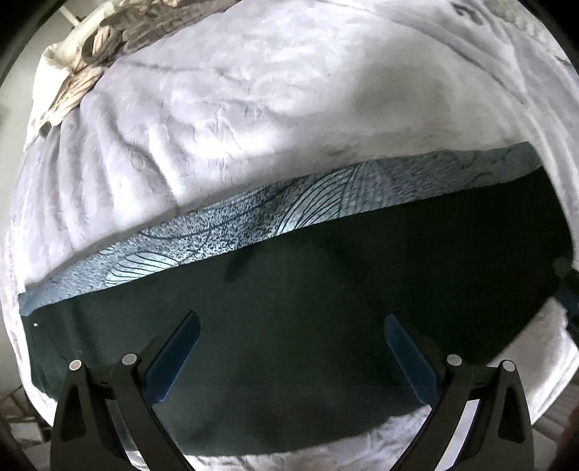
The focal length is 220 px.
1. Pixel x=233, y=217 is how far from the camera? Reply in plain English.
The estimated depth of pixel x=233, y=217 from the camera is 132 millimeters.
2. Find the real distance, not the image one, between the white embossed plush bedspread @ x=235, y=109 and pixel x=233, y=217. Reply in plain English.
Measured point to point, the white embossed plush bedspread @ x=235, y=109 and pixel x=233, y=217 are 101 millimeters apart.
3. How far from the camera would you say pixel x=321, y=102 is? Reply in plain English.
Judging by eye, pixel x=321, y=102 is 152 millimeters from the camera.
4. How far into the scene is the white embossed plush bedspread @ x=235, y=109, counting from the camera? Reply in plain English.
The depth of the white embossed plush bedspread @ x=235, y=109 is 158 millimeters.
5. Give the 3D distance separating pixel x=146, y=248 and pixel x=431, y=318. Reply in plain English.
The distance from pixel x=146, y=248 to pixel x=431, y=318 is 196 millimeters.
